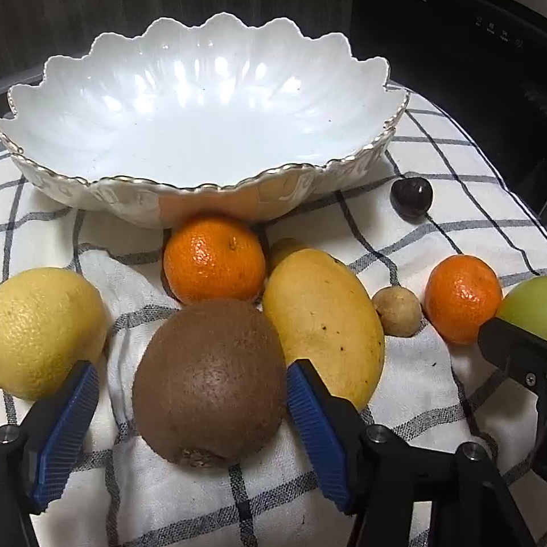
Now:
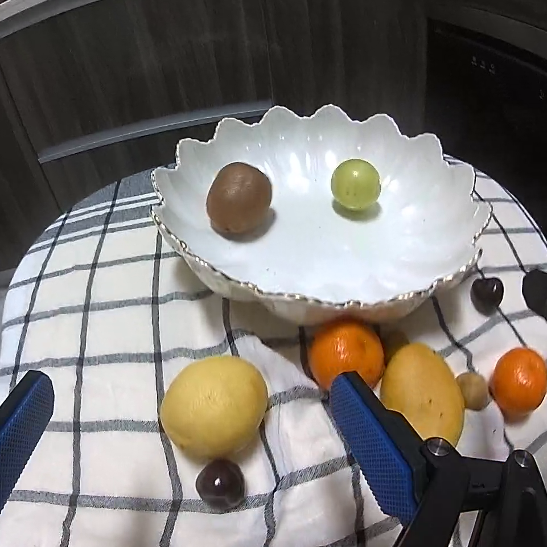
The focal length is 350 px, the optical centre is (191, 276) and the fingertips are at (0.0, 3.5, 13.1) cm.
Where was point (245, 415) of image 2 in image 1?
[59, 336]
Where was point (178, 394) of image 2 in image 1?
out of view
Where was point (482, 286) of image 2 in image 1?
[405, 187]
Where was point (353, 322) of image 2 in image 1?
[218, 216]
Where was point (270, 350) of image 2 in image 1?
[120, 264]
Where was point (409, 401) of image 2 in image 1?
[294, 324]
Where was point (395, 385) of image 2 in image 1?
[278, 301]
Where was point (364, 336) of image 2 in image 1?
[233, 234]
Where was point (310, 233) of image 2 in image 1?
[191, 136]
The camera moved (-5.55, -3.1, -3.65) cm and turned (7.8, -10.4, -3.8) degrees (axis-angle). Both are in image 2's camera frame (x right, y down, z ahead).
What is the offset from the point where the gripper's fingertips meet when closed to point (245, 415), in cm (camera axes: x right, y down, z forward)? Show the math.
In image 1: (59, 336)
Lens distortion: too large to triangulate
Depth ≈ 16.0 cm
Right of the camera ≈ 2.7 cm
Down from the camera ≈ 6.8 cm
From the fingertips = (right, down, depth) - fingertips = (2.7, 6.8, 16.0) - (0.0, 3.5, 13.1) = (2.7, 3.3, 2.9) cm
Between the fingers? no
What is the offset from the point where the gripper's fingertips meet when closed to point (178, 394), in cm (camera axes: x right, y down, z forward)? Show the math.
In image 1: out of view, so can't triangulate
Depth ≈ 16.8 cm
Right of the camera ≈ -0.6 cm
Down from the camera ≈ 5.9 cm
From the fingertips = (right, down, depth) - fingertips = (-0.6, 5.9, 16.8) - (0.0, 3.5, 13.1) = (-0.6, 2.4, 3.7) cm
Between the fingers? no
